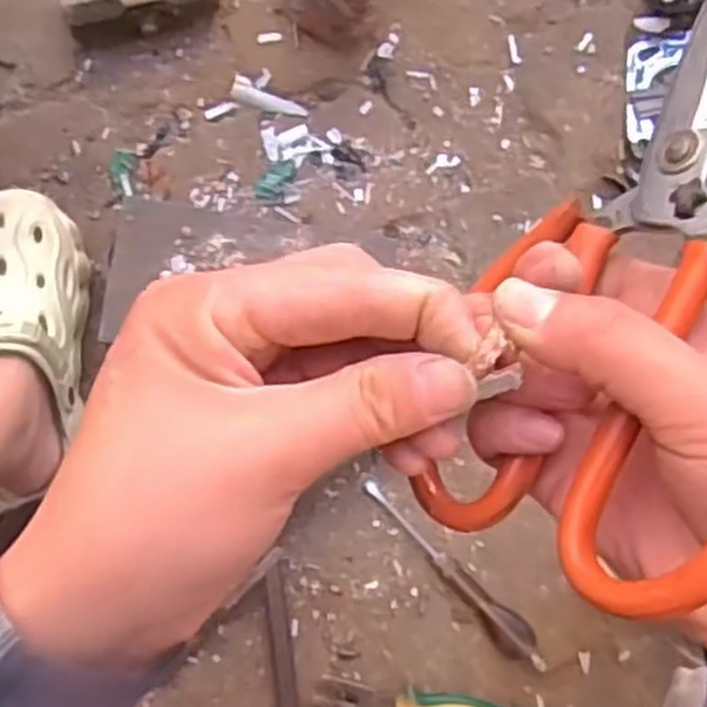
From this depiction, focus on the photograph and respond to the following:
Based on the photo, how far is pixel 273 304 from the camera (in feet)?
0.703

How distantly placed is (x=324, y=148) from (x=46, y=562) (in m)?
0.602

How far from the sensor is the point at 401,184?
0.758 metres

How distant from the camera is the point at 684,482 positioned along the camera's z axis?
0.644ft

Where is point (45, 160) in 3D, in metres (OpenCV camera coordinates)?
(-0.262, -0.164, 0.745)

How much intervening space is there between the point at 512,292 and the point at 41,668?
0.467 feet

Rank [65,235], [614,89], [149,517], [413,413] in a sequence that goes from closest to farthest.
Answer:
[149,517], [413,413], [65,235], [614,89]

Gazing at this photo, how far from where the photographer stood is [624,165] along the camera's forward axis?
0.759 m

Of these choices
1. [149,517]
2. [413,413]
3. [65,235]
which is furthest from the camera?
[65,235]

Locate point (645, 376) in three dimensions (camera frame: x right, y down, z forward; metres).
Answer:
(0.066, 0.005, 0.199)

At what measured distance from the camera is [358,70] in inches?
30.14

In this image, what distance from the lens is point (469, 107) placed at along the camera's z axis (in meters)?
0.765

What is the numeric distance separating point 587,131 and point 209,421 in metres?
0.641

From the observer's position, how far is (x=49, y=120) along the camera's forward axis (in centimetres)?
75.0

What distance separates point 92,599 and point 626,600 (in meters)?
0.122

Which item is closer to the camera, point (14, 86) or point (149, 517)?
point (149, 517)

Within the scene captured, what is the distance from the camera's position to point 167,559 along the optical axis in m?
0.200

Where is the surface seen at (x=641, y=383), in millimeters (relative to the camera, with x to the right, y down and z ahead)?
(66, 7, 199)

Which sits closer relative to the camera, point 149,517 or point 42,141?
point 149,517

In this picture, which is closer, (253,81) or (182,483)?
(182,483)

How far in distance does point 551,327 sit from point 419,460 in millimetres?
52

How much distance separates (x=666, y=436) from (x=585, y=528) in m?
0.033

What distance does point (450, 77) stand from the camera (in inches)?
30.06
